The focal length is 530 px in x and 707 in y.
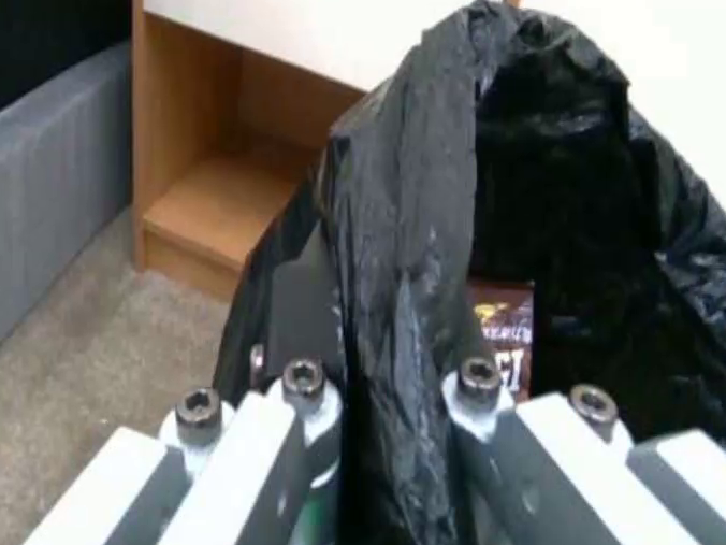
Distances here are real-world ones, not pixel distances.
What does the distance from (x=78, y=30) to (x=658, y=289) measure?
651 mm

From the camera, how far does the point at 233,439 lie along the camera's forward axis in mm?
80

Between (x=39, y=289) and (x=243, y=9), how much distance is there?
0.352 m

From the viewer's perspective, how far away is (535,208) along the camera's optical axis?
0.208 metres

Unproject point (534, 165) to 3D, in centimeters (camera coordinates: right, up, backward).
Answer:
(6.1, 2.9, -19.7)

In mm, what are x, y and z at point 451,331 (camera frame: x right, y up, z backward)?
(17, -9, -105)

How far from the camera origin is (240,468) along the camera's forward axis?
0.076 metres

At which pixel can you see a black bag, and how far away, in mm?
(546, 149), 193 mm

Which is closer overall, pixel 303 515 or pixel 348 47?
pixel 303 515

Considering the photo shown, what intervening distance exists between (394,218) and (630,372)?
6.25 inches

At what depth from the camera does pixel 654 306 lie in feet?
0.727

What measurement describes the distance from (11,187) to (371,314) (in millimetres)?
554

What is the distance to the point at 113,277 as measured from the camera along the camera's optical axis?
671 mm

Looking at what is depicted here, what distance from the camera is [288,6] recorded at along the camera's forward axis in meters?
0.514

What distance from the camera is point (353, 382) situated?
0.103 m

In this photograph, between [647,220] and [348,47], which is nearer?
[647,220]

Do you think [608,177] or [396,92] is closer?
[396,92]

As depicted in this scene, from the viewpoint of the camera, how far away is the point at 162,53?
60.2cm
